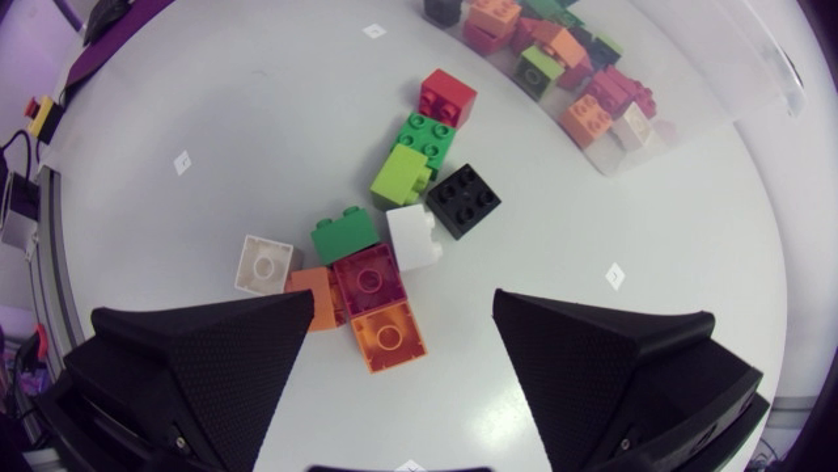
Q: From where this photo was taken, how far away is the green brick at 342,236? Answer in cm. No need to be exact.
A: The distance between the lens and the green brick at 342,236 is 15 cm.
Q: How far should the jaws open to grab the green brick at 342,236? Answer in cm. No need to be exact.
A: To grasp the green brick at 342,236, the gripper must open about 2 cm.
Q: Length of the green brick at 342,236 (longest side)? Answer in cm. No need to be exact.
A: The length of the green brick at 342,236 is about 3 cm.
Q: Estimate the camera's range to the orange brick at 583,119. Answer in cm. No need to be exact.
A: Seen from the camera, the orange brick at 583,119 lies at a depth of 18 cm.
